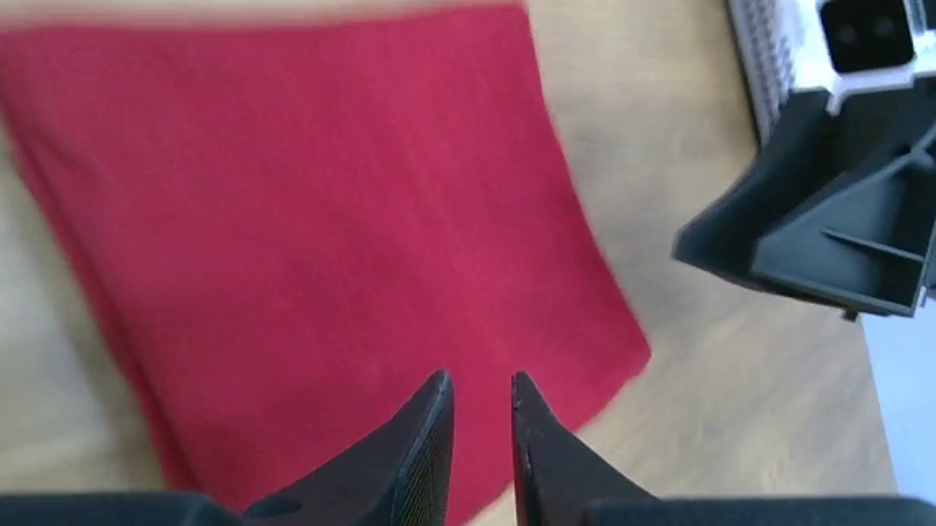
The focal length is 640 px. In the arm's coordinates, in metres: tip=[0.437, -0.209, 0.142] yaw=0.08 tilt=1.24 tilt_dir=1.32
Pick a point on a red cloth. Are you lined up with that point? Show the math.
Red cloth: pixel (307, 216)
Where the gripper would land if lowered straight down: (284, 409)
Gap right in the image ≈ 0.002 m
Gap up in the image ≈ 0.070 m
Image right, in the arm's axes = (cos(yaw), sin(yaw)) = (cos(0.08), sin(0.08)) = (0.997, 0.080)
Image up, in the arm's axes = (-sin(yaw), cos(yaw)) = (-0.080, 0.997)
Move = gap right × image right + gap up × image up = 0.002 × (0.997, 0.080) + 0.070 × (-0.080, 0.997) = (-0.004, 0.070) m
Target = tip + move = (0.437, -0.209) + (-0.004, 0.070) = (0.433, -0.139) m
Distance to move = √((-0.004)² + 0.070²) = 0.070 m
Lined up (within 0.02 m)? 0.070 ≥ 0.02, so no
